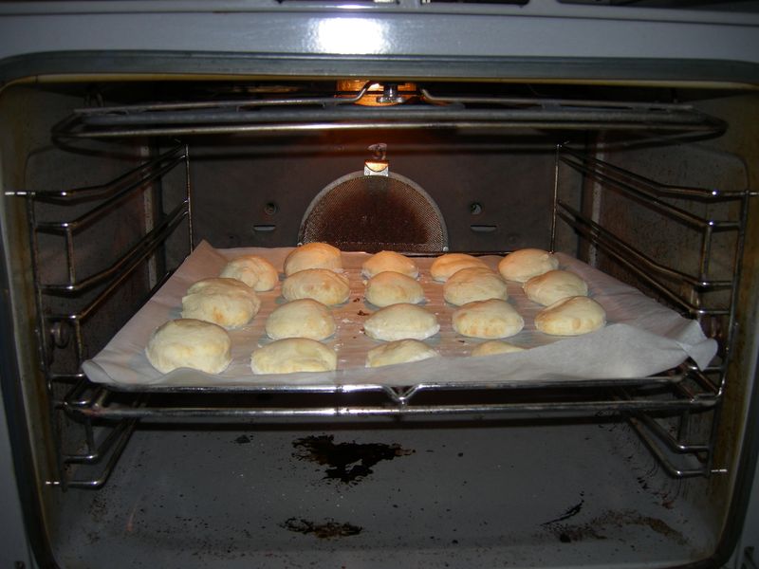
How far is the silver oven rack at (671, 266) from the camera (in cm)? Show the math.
Opposite edges: (707, 160), (671, 478)
Actual size: about 30.5 cm
Size in pixels = sqrt((707 - 671)^2 + (478 - 160)^2) = 320 px
Focal length: about 790 px
Depth = focal length * actual size / size in pixels = 790 * 30.5 / 320 = 75.3 cm
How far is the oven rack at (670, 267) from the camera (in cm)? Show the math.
Opposite edges: (708, 161), (670, 477)
Actual size: about 30.4 cm
Size in pixels = sqrt((708 - 670)^2 + (477 - 161)^2) = 318 px
Depth = focal length * actual size / size in pixels = 790 * 30.4 / 318 = 75.5 cm
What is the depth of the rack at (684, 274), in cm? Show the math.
Opposite edges: (701, 161), (678, 479)
Actual size: about 30.5 cm
Size in pixels = sqrt((701 - 678)^2 + (479 - 161)^2) = 319 px
Depth = focal length * actual size / size in pixels = 790 * 30.5 / 319 = 75.5 cm
